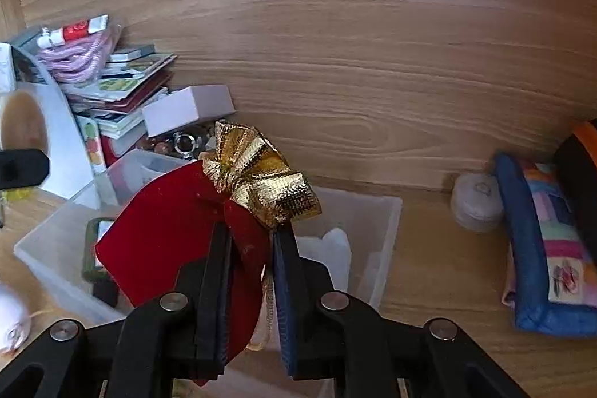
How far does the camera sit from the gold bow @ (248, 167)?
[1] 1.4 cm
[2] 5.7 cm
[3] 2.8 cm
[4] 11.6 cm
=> [4] 11.6 cm
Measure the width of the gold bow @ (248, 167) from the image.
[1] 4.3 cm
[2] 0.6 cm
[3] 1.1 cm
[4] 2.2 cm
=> [4] 2.2 cm
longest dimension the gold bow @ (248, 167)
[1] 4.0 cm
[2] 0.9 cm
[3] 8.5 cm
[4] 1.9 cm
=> [1] 4.0 cm
